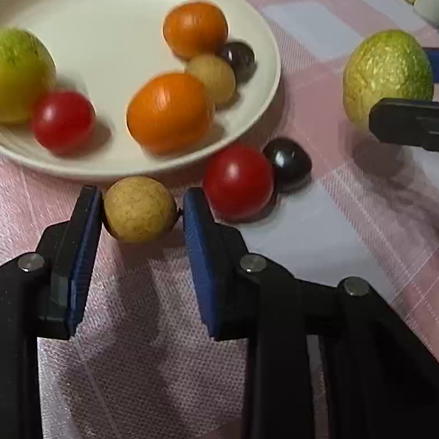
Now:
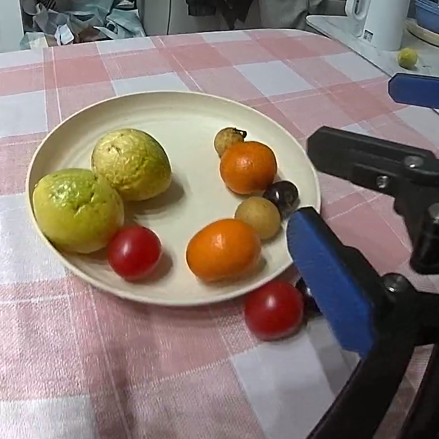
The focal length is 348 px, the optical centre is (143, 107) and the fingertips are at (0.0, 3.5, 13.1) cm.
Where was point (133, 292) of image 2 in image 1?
[64, 165]
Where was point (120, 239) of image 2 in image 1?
[44, 106]
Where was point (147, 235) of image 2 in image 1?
[77, 99]
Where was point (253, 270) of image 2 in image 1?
[208, 137]
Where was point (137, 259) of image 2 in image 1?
[64, 125]
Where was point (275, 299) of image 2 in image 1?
[238, 168]
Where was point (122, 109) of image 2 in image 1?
out of view
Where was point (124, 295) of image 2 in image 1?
[56, 171]
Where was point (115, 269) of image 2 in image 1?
[40, 139]
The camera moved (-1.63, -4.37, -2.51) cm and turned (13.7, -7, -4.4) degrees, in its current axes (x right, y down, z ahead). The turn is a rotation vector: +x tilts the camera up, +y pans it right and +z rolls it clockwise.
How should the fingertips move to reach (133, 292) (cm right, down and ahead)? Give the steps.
Match in image 1: (64, 165)
Lens distortion: too large to triangulate
Depth by eye ≈ 20.0 cm
Right of the camera ≈ -0.7 cm
Down from the camera ≈ 11.8 cm
Offset = (right, down, depth) - fingertips = (-0.7, 11.8, 20.0) - (0.0, 3.5, 13.1) = (-0.7, 8.3, 6.9) cm
Would the fingertips close on that exact spot? no
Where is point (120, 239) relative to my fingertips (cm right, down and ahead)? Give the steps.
Match in image 1: (44, 106)
Lens distortion: too large to triangulate
Depth by eye ≈ 21.3 cm
Right of the camera ≈ -1.5 cm
Down from the camera ≈ 8.6 cm
Offset = (right, down, depth) - fingertips = (-1.5, 8.6, 21.3) - (0.0, 3.5, 13.1) = (-1.5, 5.1, 8.2) cm
Would the fingertips close on that exact spot? no
